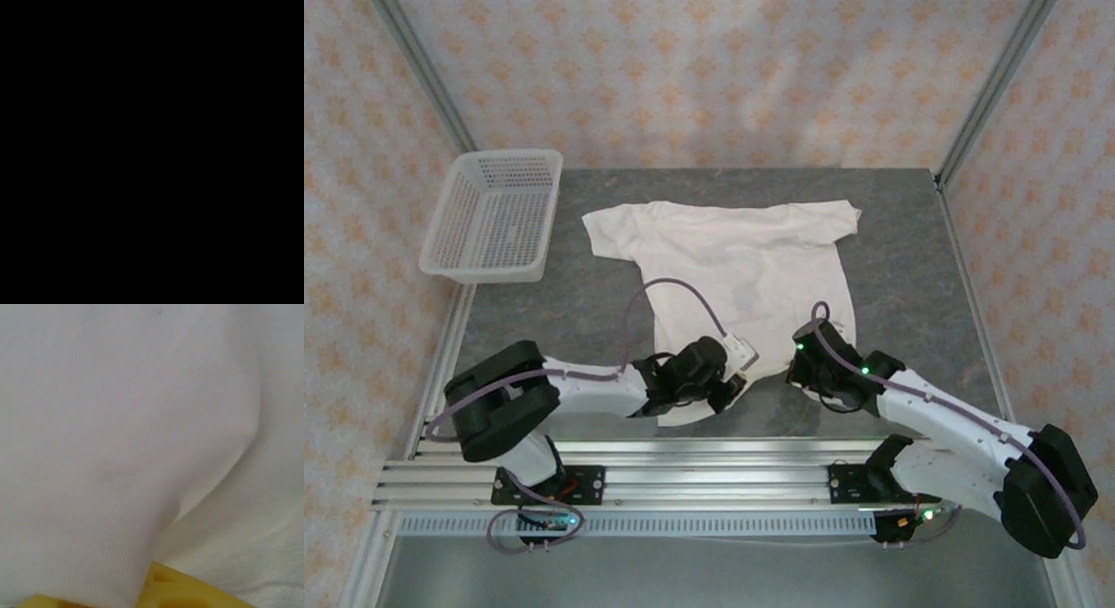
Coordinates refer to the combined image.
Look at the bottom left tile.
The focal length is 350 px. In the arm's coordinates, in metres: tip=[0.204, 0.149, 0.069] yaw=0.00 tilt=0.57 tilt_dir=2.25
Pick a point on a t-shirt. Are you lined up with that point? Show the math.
T-shirt: at (114, 433)
Spot straight below the gripper: (185, 529)
Error right in the image ≈ -0.032 m
Error up in the image ≈ 0.041 m
Image right, in the arm's axes = (cos(yaw), sin(yaw)) = (cos(0.00), sin(0.00)) = (1.000, 0.000)
Image up, in the arm's axes = (-sin(yaw), cos(yaw)) = (0.000, 1.000)
Move = error right × image right + error up × image up = -0.032 × (1.000, 0.000) + 0.041 × (0.000, 1.000) = (-0.032, 0.041) m
New position = tip + move = (0.204, 0.149) + (-0.032, 0.041) = (0.172, 0.190) m
Distance to move = √((-0.032)² + 0.041²) = 0.052 m
Lined up (within 0.02 m)? 0.052 ≥ 0.02, so no
